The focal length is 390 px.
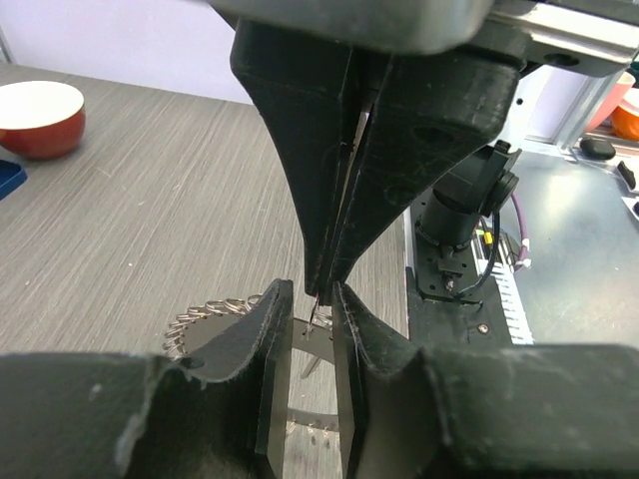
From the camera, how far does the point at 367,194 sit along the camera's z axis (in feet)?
0.354

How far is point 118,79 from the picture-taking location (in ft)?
2.266

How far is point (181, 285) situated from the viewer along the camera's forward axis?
0.390m

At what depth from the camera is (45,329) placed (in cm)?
34.0

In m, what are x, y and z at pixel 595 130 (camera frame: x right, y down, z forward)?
(0.527, -0.213, 0.743)

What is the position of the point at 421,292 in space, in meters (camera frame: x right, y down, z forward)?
(0.108, 0.055, 0.416)

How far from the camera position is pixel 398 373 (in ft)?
0.136

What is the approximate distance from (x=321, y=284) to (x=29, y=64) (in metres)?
0.828

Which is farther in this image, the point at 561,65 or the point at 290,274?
the point at 290,274

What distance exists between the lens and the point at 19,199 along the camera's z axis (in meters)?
0.444

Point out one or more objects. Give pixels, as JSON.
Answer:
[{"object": "keyring", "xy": [205, 315]}]

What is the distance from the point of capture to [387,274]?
0.434 meters

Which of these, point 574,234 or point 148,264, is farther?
point 574,234

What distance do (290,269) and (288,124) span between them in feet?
1.108

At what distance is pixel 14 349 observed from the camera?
12.78 inches

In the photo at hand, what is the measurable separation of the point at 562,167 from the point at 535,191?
0.349 feet

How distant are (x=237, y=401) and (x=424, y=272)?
403 mm

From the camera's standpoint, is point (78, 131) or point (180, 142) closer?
point (78, 131)
